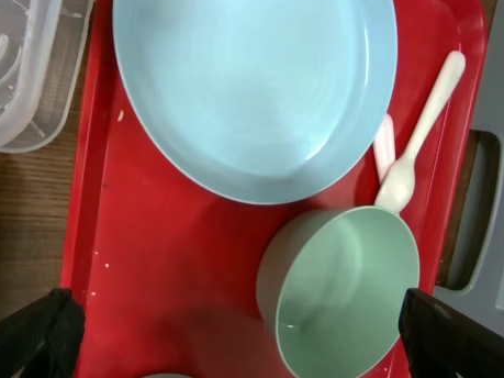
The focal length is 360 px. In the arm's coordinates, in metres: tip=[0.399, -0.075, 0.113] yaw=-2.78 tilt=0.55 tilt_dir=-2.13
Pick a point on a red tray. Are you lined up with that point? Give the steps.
Red tray: at (167, 242)
Going straight down, the gripper lands at: (147, 213)
Error right in the image: about 0.010 m
Error up in the image: about -0.018 m
Image right, in the arm's axes = (cos(yaw), sin(yaw)) = (cos(-2.78), sin(-2.78)) = (-0.935, -0.354)
Image up, in the arm's axes = (-sin(yaw), cos(yaw)) = (0.354, -0.935)
Move = error right * image right + error up * image up = 0.010 * (-0.935, -0.354) + (-0.018) * (0.354, -0.935) = (-0.016, 0.013) m
Target = tip + move = (0.399, -0.075) + (-0.016, 0.013) = (0.383, -0.062) m
Distance to move = sqrt((-0.016)^2 + 0.013^2) = 0.021 m
Lined up (within 0.02 m)? 0.021 >= 0.02, so no
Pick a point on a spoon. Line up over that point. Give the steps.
Spoon: at (396, 190)
Going straight down, the gripper lands at: (147, 213)
Error right in the image: about 0.184 m
Error up in the image: about 0.004 m
Image right, in the arm's axes = (cos(yaw), sin(yaw)) = (cos(-2.78), sin(-2.78)) = (-0.935, -0.354)
Image up, in the arm's axes = (-sin(yaw), cos(yaw)) = (0.354, -0.935)
Move = error right * image right + error up * image up = 0.184 * (-0.935, -0.354) + 0.004 * (0.354, -0.935) = (-0.171, -0.069) m
Target = tip + move = (0.399, -0.075) + (-0.171, -0.069) = (0.228, -0.144) m
Distance to move = sqrt((-0.171)^2 + (-0.069)^2) = 0.184 m
Lined up to begin with (within 0.02 m)? 0.184 >= 0.02, so no
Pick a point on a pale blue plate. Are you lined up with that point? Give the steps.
Pale blue plate: at (257, 60)
Going straight down, the gripper lands at: (147, 213)
Error right in the image: about 0.067 m
Error up in the image: about 0.090 m
Image right, in the arm's axes = (cos(yaw), sin(yaw)) = (cos(-2.78), sin(-2.78)) = (-0.935, -0.354)
Image up, in the arm's axes = (-sin(yaw), cos(yaw)) = (0.354, -0.935)
Move = error right * image right + error up * image up = 0.067 * (-0.935, -0.354) + 0.090 * (0.354, -0.935) = (-0.031, -0.108) m
Target = tip + move = (0.399, -0.075) + (-0.031, -0.108) = (0.368, -0.183) m
Distance to move = sqrt((-0.031)^2 + (-0.108)^2) = 0.112 m
Lined up (within 0.02 m)? 0.112 >= 0.02, so no
